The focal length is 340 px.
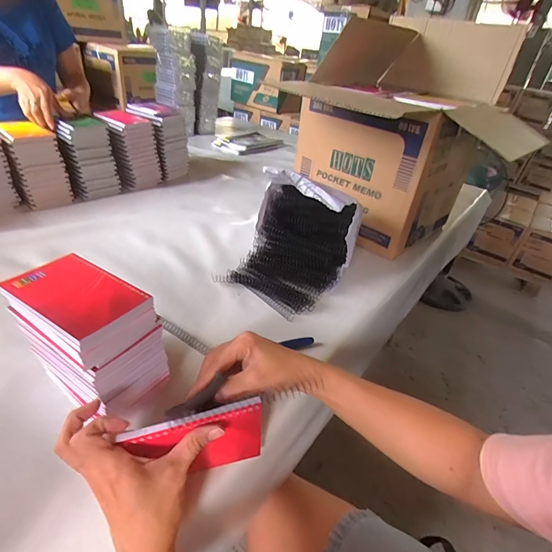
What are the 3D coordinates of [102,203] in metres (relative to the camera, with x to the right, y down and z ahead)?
(-0.404, -0.170, 0.798)

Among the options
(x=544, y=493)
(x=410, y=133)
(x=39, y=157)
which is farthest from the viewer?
(x=39, y=157)

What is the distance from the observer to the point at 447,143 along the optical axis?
1.998 ft

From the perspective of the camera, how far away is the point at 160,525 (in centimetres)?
26.1

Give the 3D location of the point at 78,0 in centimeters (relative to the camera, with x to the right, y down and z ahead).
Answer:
(-86.6, -120.8, 150.8)

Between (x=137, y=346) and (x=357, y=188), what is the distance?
52.2 centimetres

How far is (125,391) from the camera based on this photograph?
0.357 m

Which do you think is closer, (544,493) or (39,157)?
(544,493)

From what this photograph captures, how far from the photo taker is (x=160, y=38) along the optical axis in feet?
3.551

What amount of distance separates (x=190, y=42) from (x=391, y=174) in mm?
885

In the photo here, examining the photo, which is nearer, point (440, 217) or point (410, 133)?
point (410, 133)

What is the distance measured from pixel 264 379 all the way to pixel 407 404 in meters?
0.157

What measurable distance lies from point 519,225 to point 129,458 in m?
2.365

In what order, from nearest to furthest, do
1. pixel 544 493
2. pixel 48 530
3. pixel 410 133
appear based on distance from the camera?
pixel 544 493, pixel 48 530, pixel 410 133

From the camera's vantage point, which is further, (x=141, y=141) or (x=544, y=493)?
(x=141, y=141)

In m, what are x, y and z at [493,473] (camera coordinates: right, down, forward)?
(0.188, 0.171, 0.298)

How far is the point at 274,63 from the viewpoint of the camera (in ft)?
6.242

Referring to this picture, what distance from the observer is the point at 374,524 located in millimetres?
461

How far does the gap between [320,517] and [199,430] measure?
12.03 inches

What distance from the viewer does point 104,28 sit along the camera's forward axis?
1651 mm

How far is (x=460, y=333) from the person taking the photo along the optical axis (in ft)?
5.526

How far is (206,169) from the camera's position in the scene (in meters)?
1.038

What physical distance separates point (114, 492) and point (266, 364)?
0.162m
